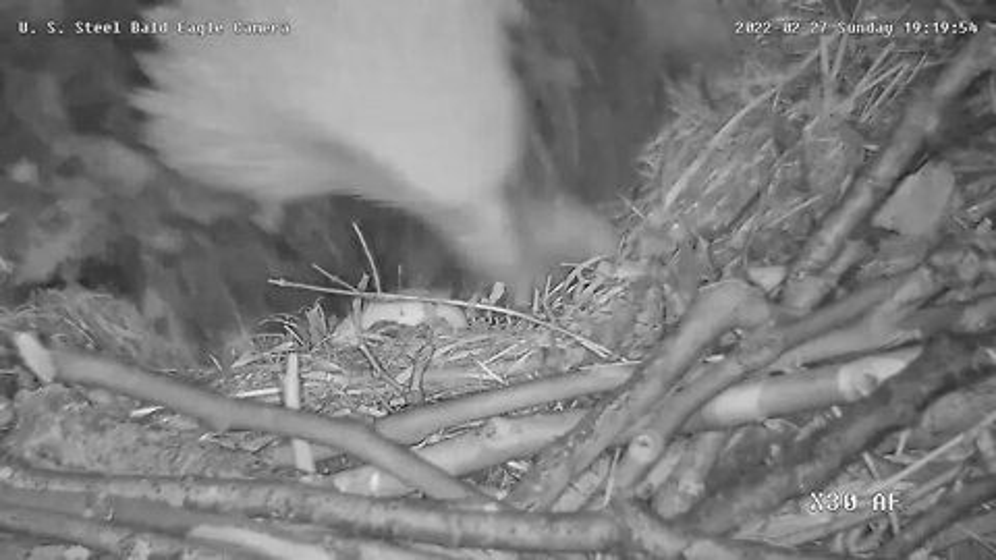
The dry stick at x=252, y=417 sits 113.6 cm from the camera.
